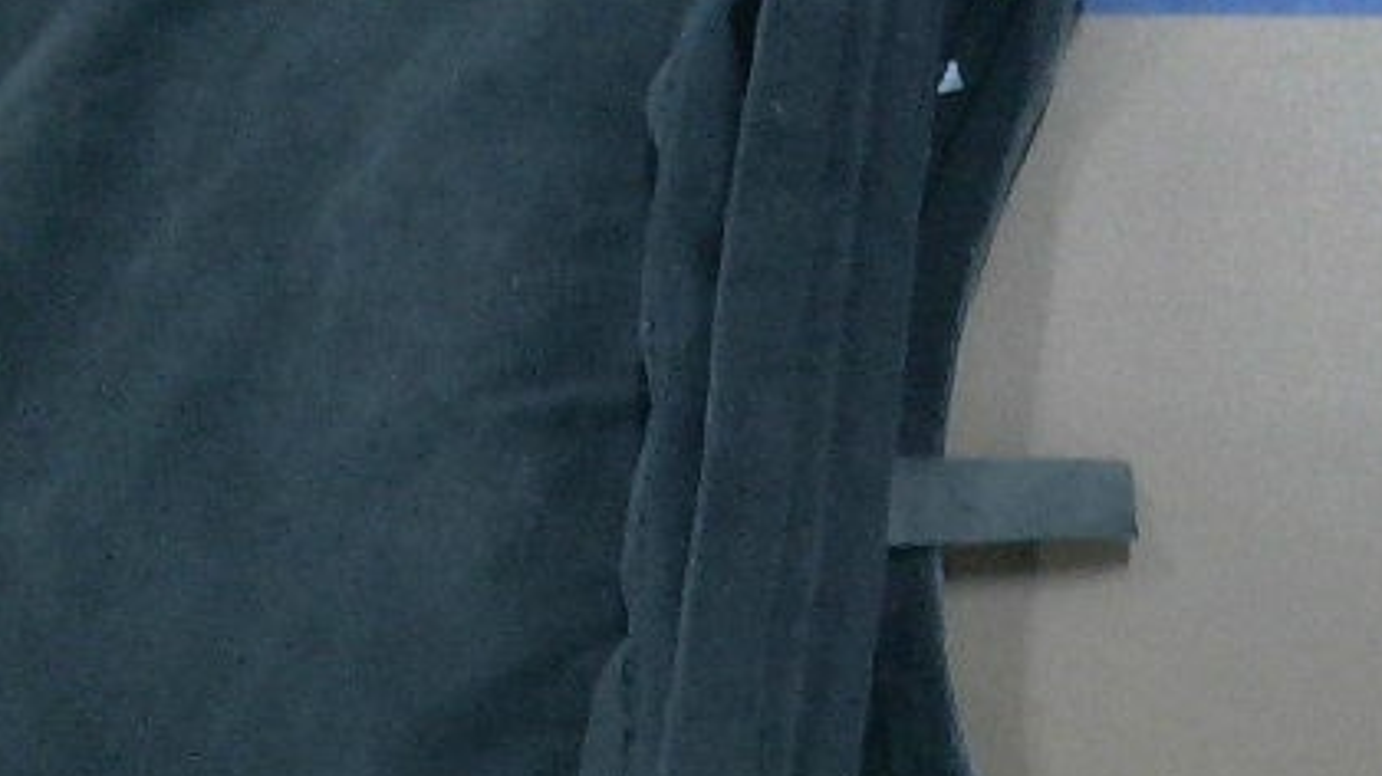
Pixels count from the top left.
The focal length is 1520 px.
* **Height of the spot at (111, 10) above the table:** 0.0 centimeters
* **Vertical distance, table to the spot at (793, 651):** 2.2 centimeters
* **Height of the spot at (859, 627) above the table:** 1.6 centimeters
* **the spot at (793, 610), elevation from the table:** 2.2 centimeters
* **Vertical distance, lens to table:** 25.7 centimeters
